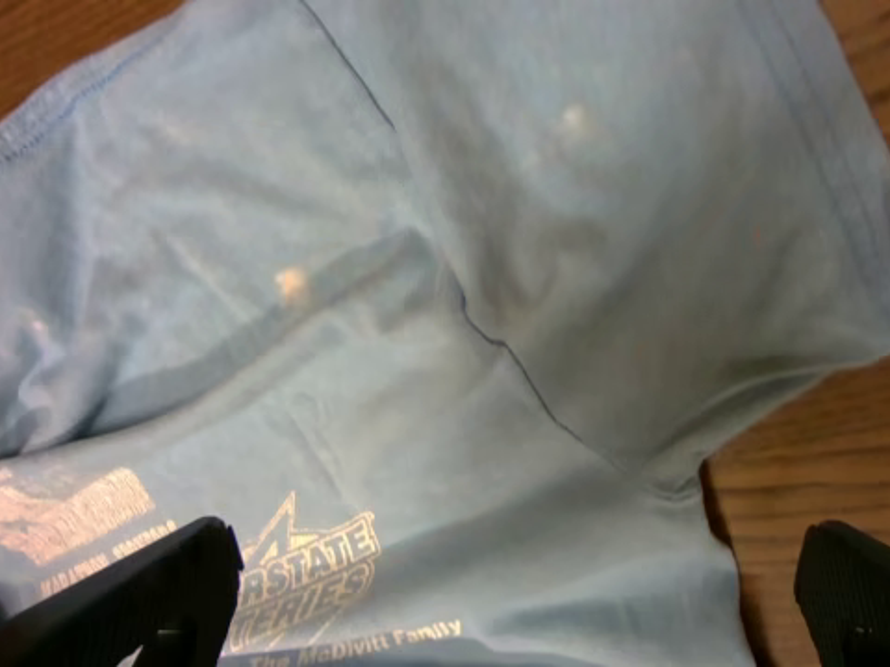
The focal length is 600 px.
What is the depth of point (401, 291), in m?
0.197
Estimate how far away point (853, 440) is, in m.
0.174
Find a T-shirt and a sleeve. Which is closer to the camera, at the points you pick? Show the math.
T-shirt: pixel (425, 252), depth ≈ 19.0 cm
Sleeve: pixel (673, 228), depth ≈ 16.9 cm
Depths: 16.9 < 19.0
Closer to the camera: sleeve
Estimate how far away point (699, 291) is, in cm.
17.2
